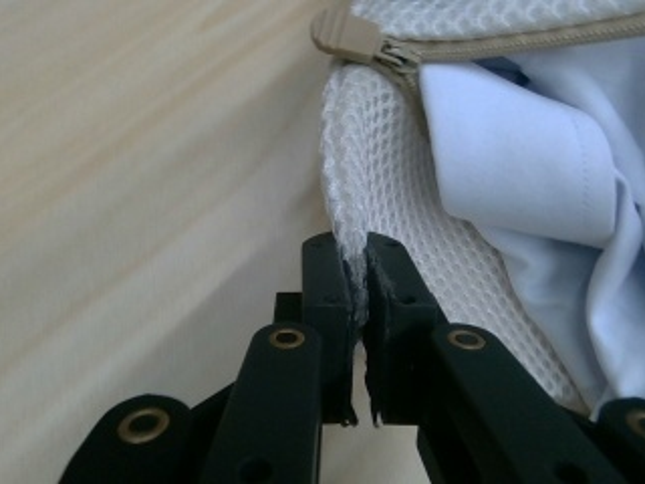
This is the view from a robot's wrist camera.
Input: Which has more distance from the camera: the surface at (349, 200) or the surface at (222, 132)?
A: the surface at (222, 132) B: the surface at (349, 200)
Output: A
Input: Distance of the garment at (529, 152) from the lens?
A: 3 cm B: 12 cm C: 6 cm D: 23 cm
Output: B
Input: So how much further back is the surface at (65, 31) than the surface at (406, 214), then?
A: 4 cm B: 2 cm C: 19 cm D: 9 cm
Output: B
